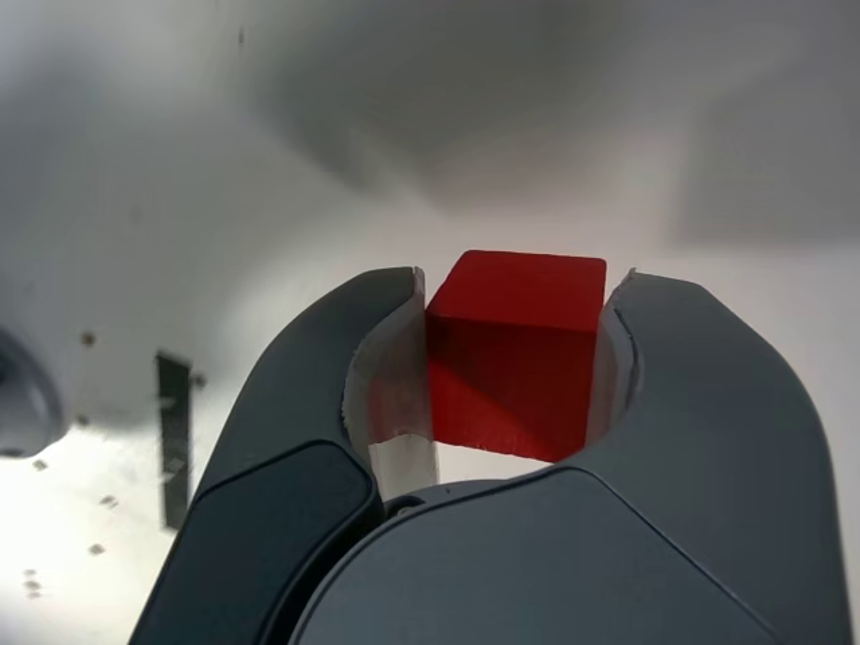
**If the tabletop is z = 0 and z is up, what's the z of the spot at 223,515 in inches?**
5.8 inches

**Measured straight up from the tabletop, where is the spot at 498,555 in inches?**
5.8 inches

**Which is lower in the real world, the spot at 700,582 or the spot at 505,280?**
the spot at 505,280

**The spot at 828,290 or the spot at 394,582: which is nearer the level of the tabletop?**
the spot at 828,290

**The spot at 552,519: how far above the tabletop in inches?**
5.6 inches

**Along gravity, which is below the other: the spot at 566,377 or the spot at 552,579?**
the spot at 566,377

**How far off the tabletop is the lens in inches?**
7.3 inches

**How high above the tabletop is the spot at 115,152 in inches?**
0.0 inches

